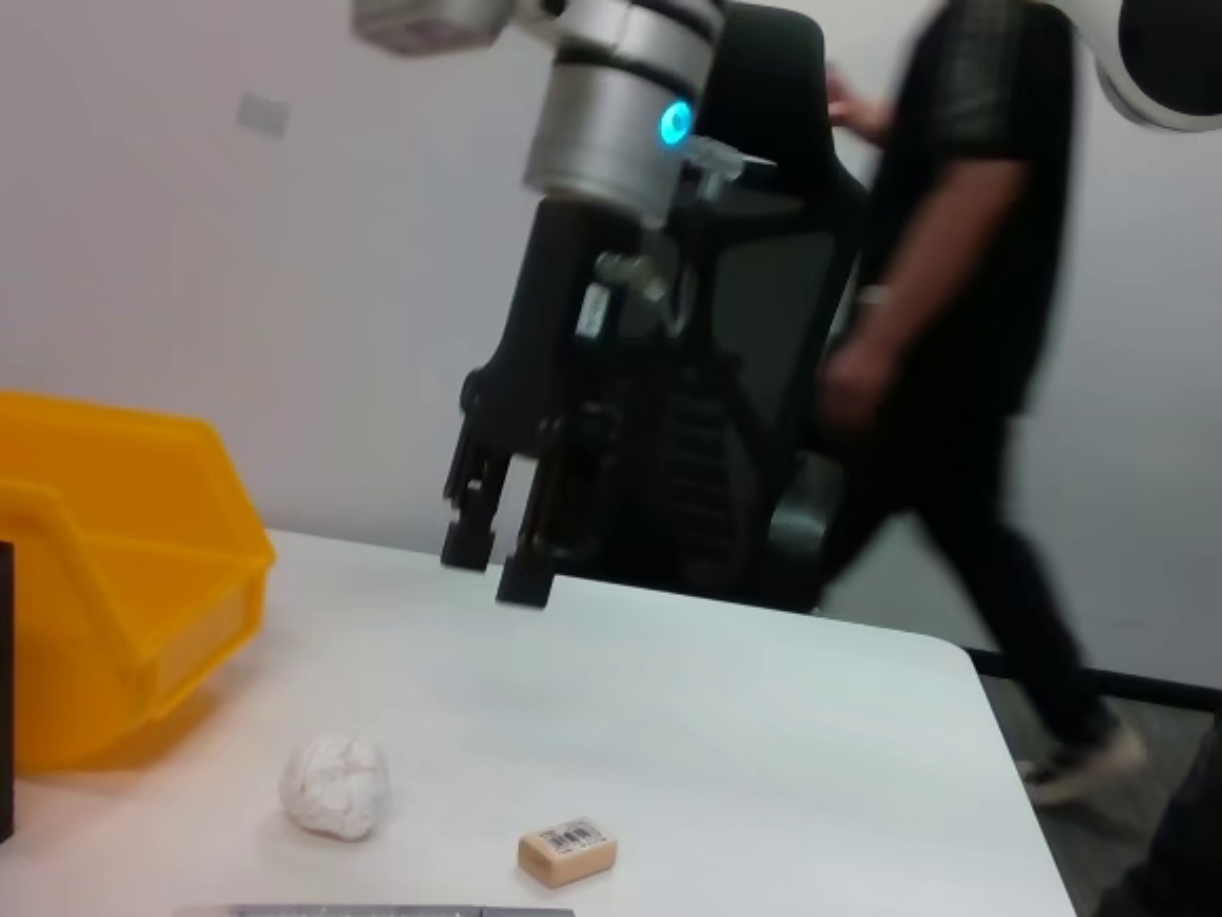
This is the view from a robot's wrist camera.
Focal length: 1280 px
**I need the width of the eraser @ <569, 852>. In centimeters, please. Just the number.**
2.3

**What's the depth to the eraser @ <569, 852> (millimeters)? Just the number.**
475

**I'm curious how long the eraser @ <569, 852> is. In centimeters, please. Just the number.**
3.6

